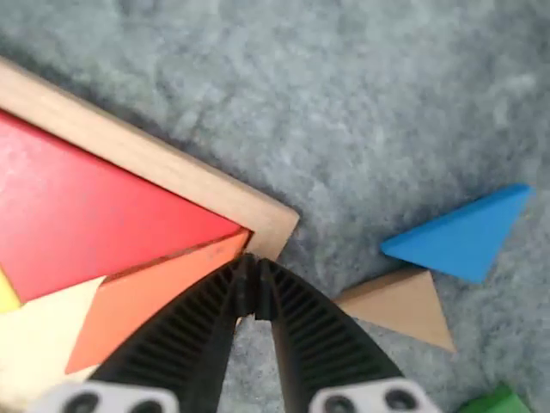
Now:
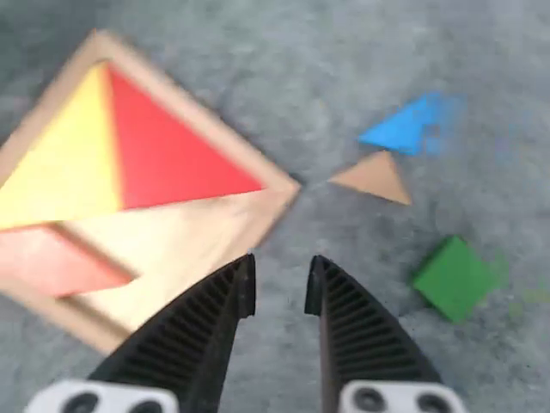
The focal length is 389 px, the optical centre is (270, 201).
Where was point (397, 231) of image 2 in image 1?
[426, 371]
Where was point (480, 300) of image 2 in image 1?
out of view
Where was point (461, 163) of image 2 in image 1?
[542, 286]
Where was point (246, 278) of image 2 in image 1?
on the gripper
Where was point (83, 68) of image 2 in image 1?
out of view
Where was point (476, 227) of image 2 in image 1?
[540, 370]
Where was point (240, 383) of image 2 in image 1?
out of view
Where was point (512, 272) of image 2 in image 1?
out of view
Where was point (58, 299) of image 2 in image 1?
out of view
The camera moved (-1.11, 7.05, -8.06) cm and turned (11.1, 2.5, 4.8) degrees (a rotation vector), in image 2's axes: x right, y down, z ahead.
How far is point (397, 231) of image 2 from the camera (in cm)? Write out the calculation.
Same point in image 1: (426, 371)
Lens distortion: small
Corrected for the turn = (426, 371) rotated by (-11.1, -2.5, -4.8) degrees = (440, 451)
Disparity in y = 451 - 231 = 220 px
Pixels from centre = 451 - 201 = 250 px
Depth = (focal length * move down - pixels from centre * move ahead) / disparity = (389 * 7.05 - 250 * (-8.06)) / 220 = (2742.45 - (-2015)) / 220 = 4757.45 / 220 = 21.6 cm
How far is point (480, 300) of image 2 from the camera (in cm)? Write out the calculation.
Same point in image 1: out of view, so can't triangulate
Depth ~ 22.5 cm
